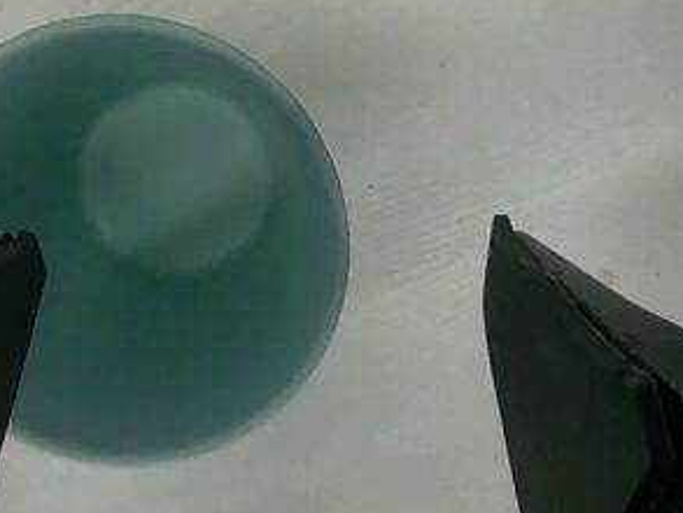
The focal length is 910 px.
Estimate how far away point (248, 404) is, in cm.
21.6
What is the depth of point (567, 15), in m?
0.30
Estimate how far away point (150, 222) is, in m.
0.30
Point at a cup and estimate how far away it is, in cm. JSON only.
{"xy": [171, 176], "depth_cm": 30.4}
